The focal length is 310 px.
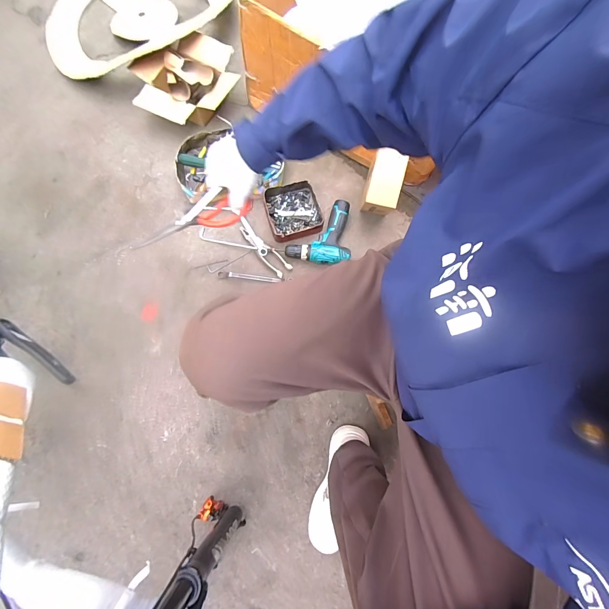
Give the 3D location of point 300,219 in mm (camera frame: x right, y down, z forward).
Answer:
(-11, -257, 927)

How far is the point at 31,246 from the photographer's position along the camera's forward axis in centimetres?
89.7

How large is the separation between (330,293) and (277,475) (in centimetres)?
60.3

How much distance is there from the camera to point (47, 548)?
720mm

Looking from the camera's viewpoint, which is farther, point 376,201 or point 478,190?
point 376,201

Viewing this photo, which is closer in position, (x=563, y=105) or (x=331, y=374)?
(x=563, y=105)

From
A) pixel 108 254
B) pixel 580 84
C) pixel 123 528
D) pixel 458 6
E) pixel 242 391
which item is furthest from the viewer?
pixel 108 254

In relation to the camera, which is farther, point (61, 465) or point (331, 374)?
point (61, 465)

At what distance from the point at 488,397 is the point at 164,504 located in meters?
0.832

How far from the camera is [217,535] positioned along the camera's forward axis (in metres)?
0.591

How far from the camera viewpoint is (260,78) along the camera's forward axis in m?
0.917

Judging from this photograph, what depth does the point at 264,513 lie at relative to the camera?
0.754 metres

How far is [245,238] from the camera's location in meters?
0.915

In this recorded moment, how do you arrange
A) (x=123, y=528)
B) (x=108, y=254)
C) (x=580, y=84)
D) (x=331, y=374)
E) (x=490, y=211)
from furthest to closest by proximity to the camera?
(x=108, y=254), (x=123, y=528), (x=331, y=374), (x=490, y=211), (x=580, y=84)

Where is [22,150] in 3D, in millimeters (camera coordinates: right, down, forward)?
(-876, -477, 956)

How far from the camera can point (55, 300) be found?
862 mm

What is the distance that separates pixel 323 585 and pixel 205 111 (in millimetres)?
1316

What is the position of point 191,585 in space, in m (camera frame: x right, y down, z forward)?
(-0.166, 0.412, 0.452)

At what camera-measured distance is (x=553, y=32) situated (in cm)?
16.4

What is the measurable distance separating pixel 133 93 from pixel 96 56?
252 millimetres

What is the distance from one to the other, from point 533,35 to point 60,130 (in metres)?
1.299

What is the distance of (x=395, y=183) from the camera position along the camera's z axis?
77.7cm

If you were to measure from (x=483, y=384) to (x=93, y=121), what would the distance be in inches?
51.97
